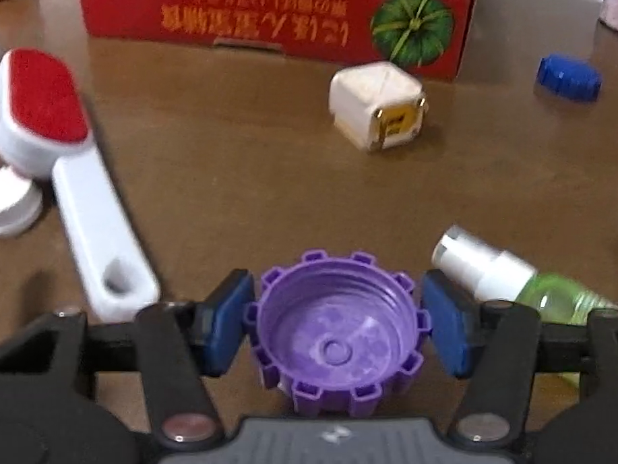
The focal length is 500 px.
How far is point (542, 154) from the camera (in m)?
0.301
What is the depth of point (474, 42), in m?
0.437
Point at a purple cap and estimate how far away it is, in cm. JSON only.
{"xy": [337, 340], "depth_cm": 13.3}
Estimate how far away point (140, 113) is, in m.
0.309
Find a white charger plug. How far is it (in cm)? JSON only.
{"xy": [377, 107], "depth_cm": 27.1}
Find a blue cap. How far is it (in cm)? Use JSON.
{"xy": [569, 78], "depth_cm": 36.1}
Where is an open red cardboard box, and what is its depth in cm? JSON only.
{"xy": [269, 19], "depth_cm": 36.6}
